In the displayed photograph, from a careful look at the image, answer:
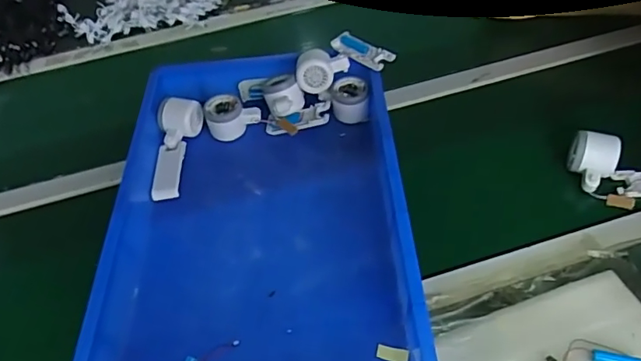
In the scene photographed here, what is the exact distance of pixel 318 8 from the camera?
103.0 centimetres

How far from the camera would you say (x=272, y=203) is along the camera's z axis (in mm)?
714

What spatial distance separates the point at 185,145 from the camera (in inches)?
31.03

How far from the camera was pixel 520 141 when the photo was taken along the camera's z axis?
763 mm

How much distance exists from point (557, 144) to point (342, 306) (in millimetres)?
393

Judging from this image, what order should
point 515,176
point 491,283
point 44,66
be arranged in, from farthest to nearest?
point 44,66 → point 515,176 → point 491,283

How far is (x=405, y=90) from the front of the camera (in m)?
0.883

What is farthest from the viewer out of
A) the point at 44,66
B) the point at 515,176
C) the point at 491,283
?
the point at 44,66

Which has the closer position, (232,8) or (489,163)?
(489,163)

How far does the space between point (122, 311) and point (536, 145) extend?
23.96 inches

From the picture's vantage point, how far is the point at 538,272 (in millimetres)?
613

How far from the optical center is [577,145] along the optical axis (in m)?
0.688

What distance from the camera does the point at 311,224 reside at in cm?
68.5

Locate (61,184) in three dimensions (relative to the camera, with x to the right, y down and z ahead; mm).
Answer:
(-398, 7, 779)

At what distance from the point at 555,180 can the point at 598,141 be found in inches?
3.14

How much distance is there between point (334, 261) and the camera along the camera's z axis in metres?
0.647

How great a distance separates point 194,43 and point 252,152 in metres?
0.333

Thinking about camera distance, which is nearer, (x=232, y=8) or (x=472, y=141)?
(x=472, y=141)

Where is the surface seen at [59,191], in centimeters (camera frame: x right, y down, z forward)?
(-39.8, 1.7, 77.4)

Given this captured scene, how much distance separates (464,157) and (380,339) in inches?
14.03

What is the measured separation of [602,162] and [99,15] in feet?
3.159

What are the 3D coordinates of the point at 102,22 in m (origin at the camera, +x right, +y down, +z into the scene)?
(-0.445, -0.323, 1.036)

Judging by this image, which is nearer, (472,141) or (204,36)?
(472,141)
